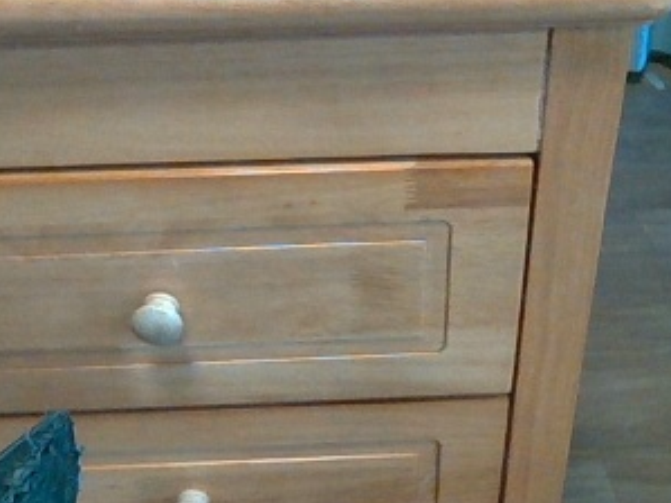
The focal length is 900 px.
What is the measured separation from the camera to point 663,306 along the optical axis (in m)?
0.998

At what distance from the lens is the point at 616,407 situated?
85.8 centimetres

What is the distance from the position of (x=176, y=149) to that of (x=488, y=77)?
14.7 centimetres

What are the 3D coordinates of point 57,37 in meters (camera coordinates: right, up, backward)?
(-0.118, 0.091, -0.379)

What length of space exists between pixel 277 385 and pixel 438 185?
0.147 m

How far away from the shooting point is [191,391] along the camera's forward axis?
19.41 inches

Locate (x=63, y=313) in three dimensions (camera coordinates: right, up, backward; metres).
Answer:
(-0.140, -0.032, -0.464)

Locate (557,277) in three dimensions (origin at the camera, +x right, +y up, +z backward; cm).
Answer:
(11.5, -1.3, -46.0)

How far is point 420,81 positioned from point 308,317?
140mm

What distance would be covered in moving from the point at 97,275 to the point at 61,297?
25 mm

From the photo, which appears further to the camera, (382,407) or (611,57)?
(382,407)

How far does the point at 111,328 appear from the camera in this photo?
0.470m

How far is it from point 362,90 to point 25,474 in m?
0.330

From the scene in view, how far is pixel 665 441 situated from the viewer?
818 millimetres

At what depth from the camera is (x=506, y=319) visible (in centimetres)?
47.1

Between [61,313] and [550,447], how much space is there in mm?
289

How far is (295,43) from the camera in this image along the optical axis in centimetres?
38.9

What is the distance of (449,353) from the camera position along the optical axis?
18.99 inches

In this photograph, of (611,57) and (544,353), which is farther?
(544,353)

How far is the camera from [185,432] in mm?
512
